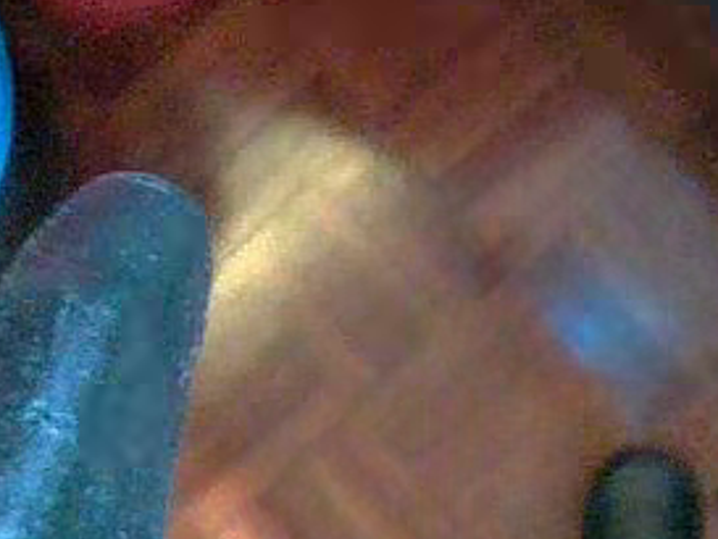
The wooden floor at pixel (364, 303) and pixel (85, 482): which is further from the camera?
the wooden floor at pixel (364, 303)
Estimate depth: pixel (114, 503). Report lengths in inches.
2.8 inches
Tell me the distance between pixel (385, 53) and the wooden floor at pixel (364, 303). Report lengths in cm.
15.8 centimeters
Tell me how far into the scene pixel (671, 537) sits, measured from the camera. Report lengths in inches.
24.3 inches
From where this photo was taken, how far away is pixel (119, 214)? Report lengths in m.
0.089 meters
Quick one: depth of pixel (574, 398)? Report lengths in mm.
648 millimeters
